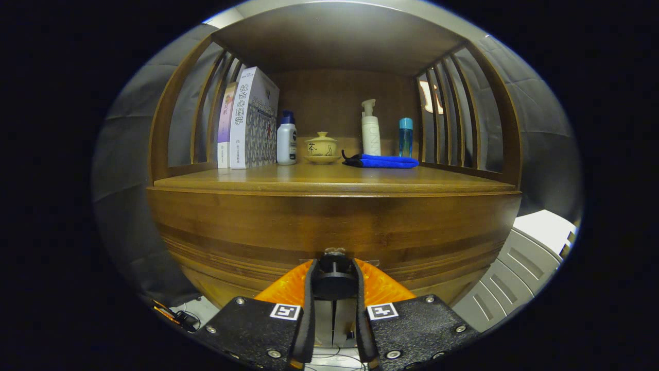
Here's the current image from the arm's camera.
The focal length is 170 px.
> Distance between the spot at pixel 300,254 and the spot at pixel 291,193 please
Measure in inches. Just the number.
2.6
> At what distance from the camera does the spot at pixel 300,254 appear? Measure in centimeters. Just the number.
14.3
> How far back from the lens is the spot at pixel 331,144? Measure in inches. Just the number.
13.9
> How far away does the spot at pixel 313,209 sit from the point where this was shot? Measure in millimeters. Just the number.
132
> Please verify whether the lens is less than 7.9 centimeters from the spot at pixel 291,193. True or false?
false
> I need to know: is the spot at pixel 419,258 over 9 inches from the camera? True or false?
false
